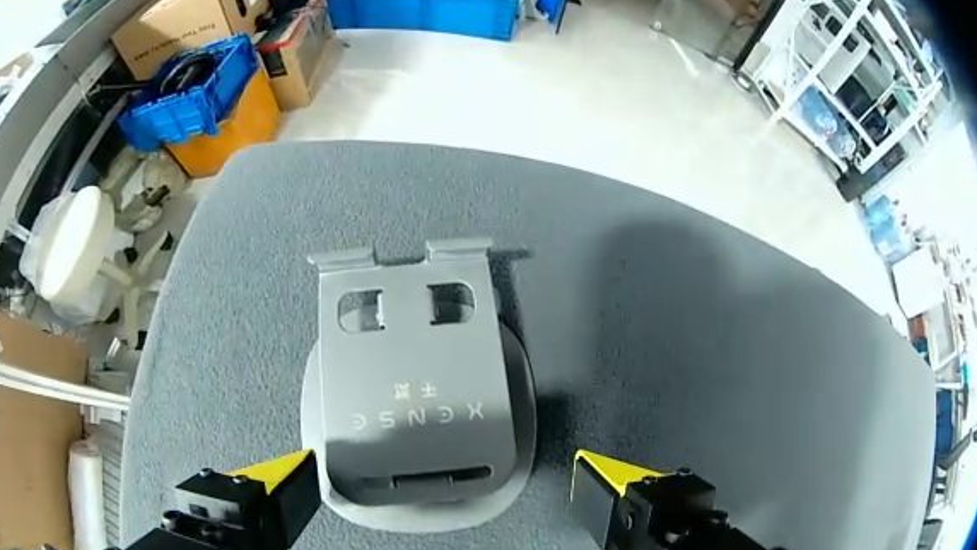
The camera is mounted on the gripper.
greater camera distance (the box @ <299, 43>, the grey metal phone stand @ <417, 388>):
the box
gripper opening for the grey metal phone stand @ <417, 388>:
8 cm
